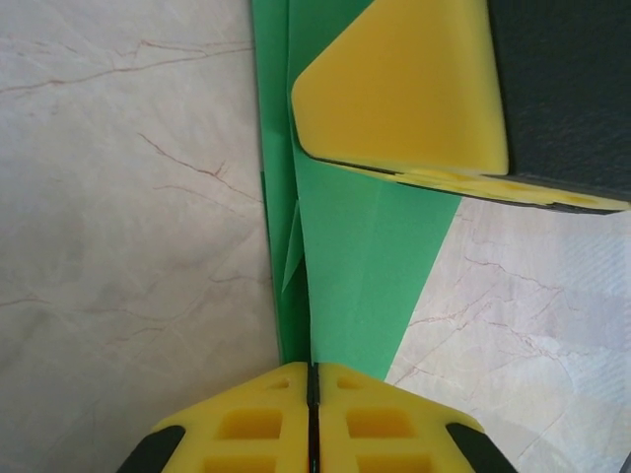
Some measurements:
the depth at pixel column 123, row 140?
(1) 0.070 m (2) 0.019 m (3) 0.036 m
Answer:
1
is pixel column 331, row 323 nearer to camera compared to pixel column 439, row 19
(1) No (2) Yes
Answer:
1
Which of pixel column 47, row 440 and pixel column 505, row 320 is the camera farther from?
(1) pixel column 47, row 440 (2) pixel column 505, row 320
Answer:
2
